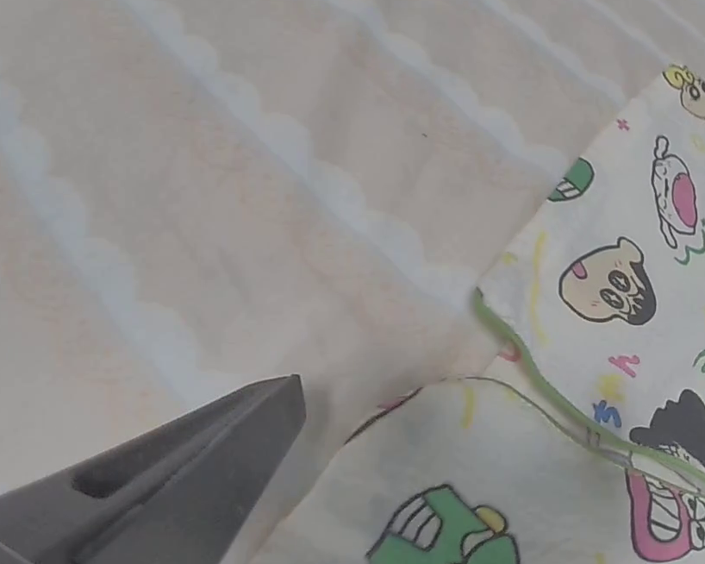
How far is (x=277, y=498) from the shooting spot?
0.13 meters

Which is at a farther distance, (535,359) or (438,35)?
(438,35)

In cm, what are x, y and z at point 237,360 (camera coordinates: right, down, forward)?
(-3.5, 2.4, 14.2)

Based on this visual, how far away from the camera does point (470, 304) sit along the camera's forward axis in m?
0.15

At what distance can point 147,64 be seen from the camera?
171 mm

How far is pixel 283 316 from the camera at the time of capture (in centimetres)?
14.8

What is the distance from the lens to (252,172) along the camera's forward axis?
0.16 metres

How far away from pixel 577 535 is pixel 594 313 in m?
0.08

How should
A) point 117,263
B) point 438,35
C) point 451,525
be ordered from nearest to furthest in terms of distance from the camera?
point 451,525 → point 117,263 → point 438,35

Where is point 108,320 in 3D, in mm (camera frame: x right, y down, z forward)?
(-76, 14, 141)

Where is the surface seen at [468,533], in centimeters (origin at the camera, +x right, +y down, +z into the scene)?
(2.9, 7.5, 12.6)

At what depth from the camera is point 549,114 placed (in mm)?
188

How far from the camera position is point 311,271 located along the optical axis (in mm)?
154

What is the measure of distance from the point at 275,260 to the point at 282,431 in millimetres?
62

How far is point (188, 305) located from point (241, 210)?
0.04 metres

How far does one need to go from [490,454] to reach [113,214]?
0.14 m

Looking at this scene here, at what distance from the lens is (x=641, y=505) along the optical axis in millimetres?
131

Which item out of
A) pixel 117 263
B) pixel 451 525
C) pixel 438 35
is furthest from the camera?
pixel 438 35

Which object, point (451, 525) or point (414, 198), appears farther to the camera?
point (414, 198)

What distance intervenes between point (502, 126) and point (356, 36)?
0.264 ft

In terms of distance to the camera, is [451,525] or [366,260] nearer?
[451,525]

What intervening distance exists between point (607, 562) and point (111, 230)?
0.631ft

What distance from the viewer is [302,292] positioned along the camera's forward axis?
0.496ft
